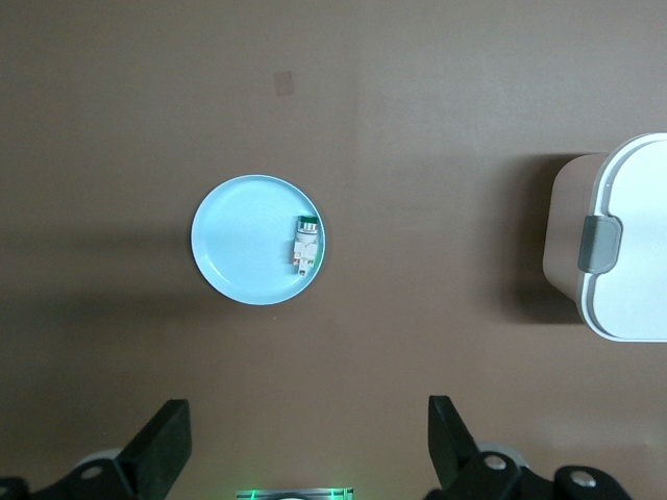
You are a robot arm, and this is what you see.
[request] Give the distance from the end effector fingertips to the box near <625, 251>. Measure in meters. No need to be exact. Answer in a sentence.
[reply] The straight-line distance between the gripper tips and the box near <625, 251> is 0.44 meters.
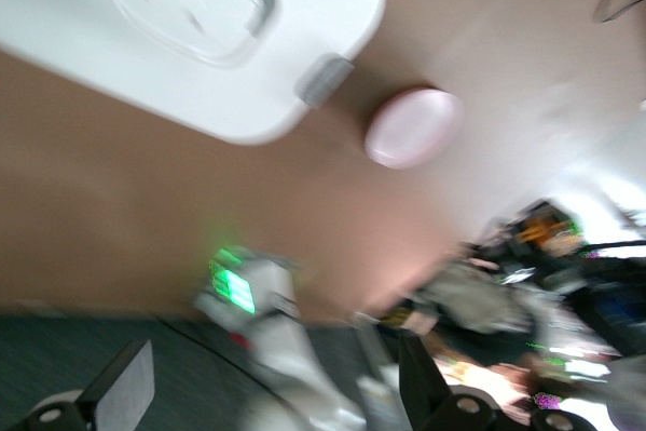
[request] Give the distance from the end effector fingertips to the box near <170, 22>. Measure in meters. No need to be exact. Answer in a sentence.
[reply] The straight-line distance between the gripper tips and the box near <170, 22> is 0.30 meters.
